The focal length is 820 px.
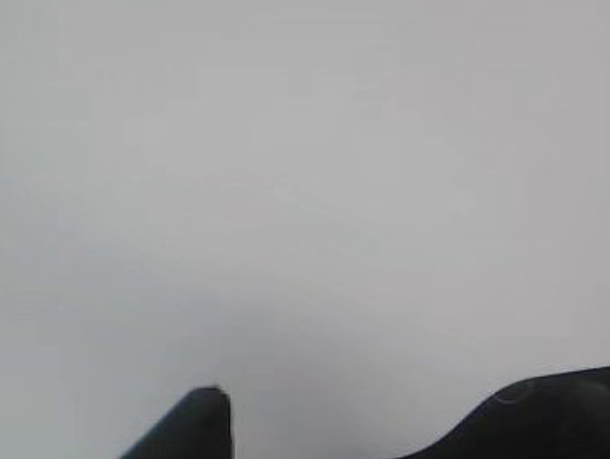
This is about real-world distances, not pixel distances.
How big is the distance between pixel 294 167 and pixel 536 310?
0.122 meters

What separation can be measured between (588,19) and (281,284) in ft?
0.583

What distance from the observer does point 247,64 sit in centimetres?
34.5

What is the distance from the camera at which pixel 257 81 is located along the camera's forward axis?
345 mm

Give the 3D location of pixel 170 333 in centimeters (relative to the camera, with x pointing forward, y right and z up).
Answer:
(34.2, -5.4, -4.2)

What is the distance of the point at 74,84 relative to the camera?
1.115 ft

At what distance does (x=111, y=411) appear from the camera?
340mm

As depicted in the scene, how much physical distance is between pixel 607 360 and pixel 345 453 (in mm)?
123

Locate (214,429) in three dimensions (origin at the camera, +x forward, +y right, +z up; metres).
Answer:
(0.106, -0.011, -0.025)

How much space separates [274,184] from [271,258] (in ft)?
0.101

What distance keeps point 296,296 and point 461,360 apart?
76mm

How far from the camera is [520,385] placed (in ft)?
1.189

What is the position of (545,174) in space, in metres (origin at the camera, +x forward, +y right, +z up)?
(0.354, 0.105, 0.024)

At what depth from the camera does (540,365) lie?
35.4 centimetres

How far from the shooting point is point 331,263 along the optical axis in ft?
1.140

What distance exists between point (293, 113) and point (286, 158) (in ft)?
0.063

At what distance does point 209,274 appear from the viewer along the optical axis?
13.52 inches

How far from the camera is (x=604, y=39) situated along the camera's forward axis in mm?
356
